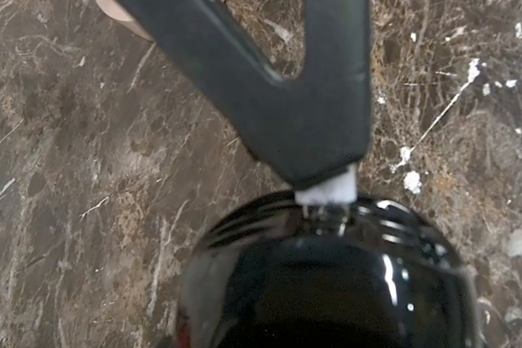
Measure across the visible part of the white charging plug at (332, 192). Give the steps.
Actual size: about 1.0 cm
Edges: (303, 206), (357, 181)
Size in pixels = sqrt((357 - 303)^2 + (206 - 181)^2) = 60 px
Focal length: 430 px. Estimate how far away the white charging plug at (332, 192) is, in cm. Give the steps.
Distance = focal length * actual size / size in pixels = 430 * 1.0 / 60 = 7.2 cm
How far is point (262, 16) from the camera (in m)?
0.255
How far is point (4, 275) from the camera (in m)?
0.284
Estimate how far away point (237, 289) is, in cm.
6.6
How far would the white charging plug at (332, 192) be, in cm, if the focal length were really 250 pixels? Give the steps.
Distance = focal length * actual size / size in pixels = 250 * 1.0 / 60 = 4.2 cm
